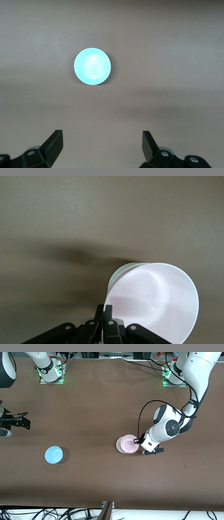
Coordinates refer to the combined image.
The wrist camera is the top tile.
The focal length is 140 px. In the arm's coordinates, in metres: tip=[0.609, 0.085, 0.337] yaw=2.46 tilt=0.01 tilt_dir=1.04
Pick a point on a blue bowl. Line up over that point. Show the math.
Blue bowl: pixel (92, 66)
Spot straight below the gripper: (108, 89)
Error right in the picture ≈ -0.056 m
Error up in the picture ≈ 0.086 m
Picture right, in the arm's axes = (cos(yaw), sin(yaw)) = (cos(2.46), sin(2.46)) = (-0.777, 0.630)
Picture up, in the arm's axes = (-sin(yaw), cos(yaw)) = (-0.630, -0.777)
Move = error right × picture right + error up × picture up = -0.056 × (-0.777, 0.630) + 0.086 × (-0.630, -0.777) = (-0.011, -0.102) m
New position = tip + move = (0.609, 0.085) + (-0.011, -0.102) = (0.598, -0.017) m
Distance to move = √((-0.011)² + (-0.102)²) = 0.103 m
Lined up already (within 0.02 m)? 0.103 ≥ 0.02, so no
